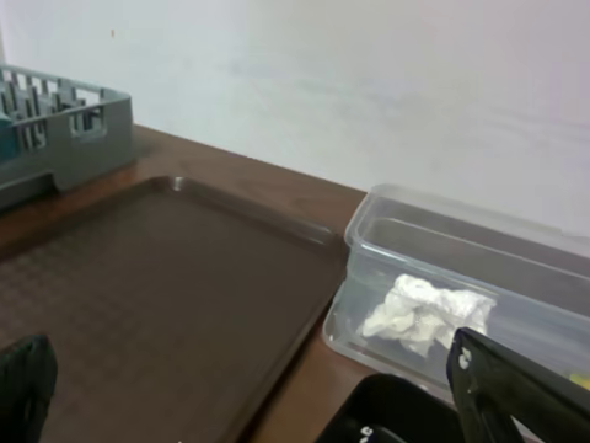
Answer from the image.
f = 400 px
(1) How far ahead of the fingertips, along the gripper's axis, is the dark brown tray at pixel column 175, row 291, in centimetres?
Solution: 23.9 centimetres in the pointing direction.
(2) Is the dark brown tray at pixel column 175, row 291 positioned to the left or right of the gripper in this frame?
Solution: The answer is left.
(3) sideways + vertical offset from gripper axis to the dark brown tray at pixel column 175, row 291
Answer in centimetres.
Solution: Move 6.5 centimetres to the left and 14.4 centimetres down.
